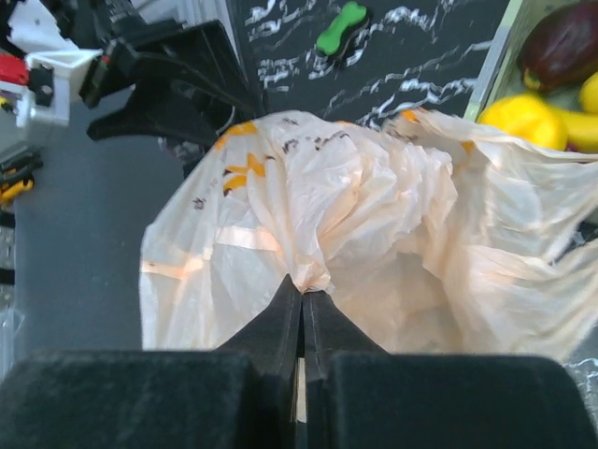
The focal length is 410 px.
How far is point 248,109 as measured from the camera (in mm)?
368

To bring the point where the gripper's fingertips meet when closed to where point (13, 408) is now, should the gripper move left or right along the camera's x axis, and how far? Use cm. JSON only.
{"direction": "left", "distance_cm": 2.4}

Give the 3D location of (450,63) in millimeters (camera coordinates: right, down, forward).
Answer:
(180, -191, 475)

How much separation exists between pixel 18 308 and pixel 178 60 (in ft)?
1.95

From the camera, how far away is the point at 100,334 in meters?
0.60

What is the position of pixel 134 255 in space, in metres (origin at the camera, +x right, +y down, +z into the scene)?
(-0.245, 0.047, 0.606)

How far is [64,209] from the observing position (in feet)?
2.29

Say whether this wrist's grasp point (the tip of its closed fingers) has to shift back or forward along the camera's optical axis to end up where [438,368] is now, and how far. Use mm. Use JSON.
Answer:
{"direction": "back", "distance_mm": 115}

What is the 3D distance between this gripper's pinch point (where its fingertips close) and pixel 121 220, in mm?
558

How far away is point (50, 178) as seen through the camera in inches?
28.85

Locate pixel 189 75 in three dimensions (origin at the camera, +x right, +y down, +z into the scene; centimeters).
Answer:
(-8.8, -12.0, 32.7)

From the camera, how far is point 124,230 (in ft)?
2.05

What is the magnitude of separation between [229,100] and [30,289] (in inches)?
21.99

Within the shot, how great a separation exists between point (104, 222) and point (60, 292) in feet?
0.44

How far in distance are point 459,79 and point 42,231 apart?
2.297 ft

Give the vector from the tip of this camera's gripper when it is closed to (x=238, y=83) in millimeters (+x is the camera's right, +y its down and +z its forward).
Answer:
(-55, -145, 212)

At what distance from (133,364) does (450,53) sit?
1.739 ft

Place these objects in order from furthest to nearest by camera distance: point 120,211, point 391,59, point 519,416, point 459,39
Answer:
1. point 120,211
2. point 391,59
3. point 459,39
4. point 519,416

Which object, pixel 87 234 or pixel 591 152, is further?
pixel 87 234

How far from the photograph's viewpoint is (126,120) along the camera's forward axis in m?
0.37

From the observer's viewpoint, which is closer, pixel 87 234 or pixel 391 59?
pixel 391 59

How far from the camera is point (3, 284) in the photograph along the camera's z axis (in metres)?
0.70

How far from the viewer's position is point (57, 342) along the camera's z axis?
629mm

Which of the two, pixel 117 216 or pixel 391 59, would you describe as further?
pixel 117 216

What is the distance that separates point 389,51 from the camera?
51.3cm

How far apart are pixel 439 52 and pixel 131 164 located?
48.4cm

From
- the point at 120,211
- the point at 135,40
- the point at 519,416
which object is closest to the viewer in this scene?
the point at 519,416
